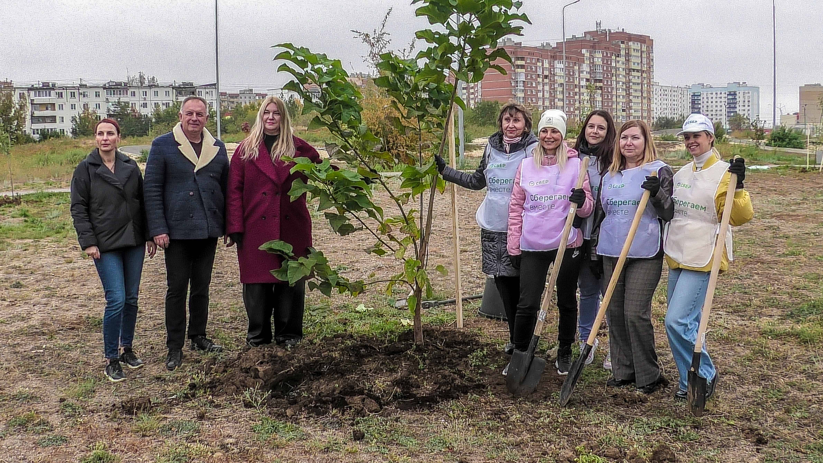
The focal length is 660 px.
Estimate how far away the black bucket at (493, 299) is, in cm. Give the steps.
Endpoints: (491, 277), (491, 319)
Actual size: about 35.8 cm
Size in the image = 319 - 277 = 42 px
Distance from the camera = focal length * actual size / size in the image = 660 * 35.8 / 42 = 562.6 cm
